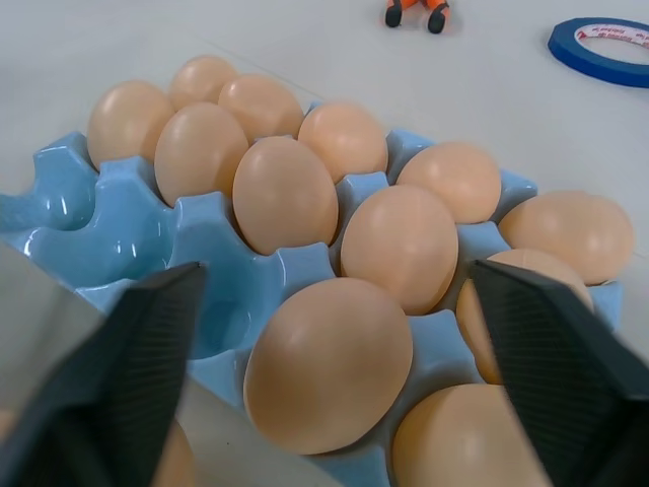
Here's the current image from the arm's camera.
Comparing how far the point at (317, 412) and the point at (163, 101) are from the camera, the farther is the point at (163, 101).
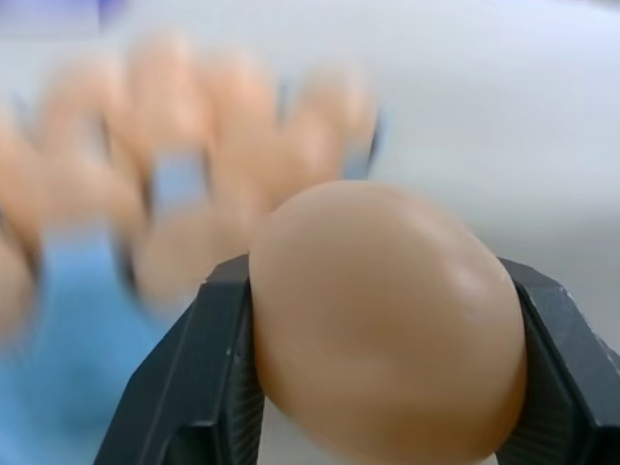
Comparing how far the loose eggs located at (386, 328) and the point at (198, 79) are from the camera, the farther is the point at (198, 79).
